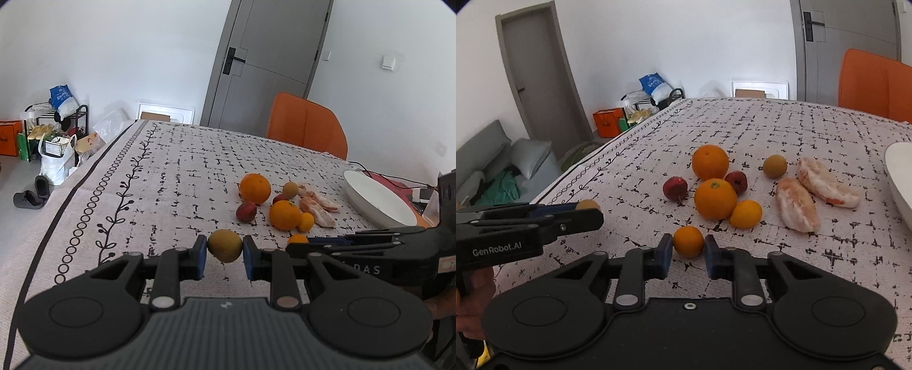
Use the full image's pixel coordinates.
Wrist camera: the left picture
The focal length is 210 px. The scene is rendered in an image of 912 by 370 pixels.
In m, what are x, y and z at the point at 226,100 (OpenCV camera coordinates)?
(0.006, -0.749, 1.653)

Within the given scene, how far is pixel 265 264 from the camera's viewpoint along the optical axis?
10.0 cm

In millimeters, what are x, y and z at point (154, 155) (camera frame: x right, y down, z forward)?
(-121, -59, 340)

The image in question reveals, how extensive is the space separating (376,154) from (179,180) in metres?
1.206

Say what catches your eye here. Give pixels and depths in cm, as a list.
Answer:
- white bowl (379, 199): 41.3 cm
- yellow-green fruit (224, 246): 13.7 cm
- tablecloth (176, 182): 27.8 cm

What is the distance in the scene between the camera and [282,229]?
0.814 ft

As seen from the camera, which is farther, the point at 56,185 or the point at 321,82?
the point at 321,82

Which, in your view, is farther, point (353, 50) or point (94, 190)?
point (353, 50)

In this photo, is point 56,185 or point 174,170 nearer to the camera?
point 174,170

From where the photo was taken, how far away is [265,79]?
1.606 meters

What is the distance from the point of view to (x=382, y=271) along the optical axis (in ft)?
0.338

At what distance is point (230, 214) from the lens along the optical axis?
0.834 feet

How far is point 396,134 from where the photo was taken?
2.813 feet

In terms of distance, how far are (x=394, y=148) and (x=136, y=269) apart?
1.270 meters

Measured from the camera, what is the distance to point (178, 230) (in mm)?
208

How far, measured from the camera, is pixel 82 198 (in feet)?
0.658

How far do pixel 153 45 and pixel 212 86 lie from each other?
1.977 ft

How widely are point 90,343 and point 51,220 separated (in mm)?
192
